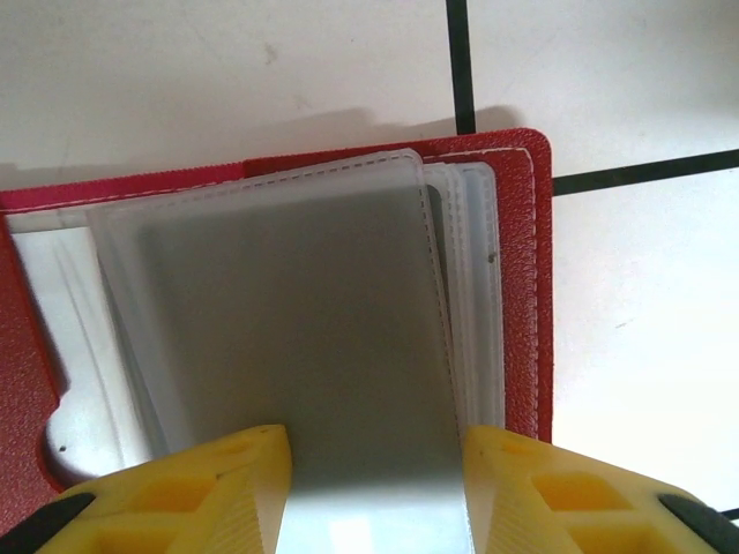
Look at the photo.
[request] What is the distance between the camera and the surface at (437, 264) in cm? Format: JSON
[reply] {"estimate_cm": 8.7}
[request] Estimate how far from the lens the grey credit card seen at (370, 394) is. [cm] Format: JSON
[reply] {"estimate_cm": 9.3}
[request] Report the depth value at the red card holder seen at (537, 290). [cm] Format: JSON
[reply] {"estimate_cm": 9.3}
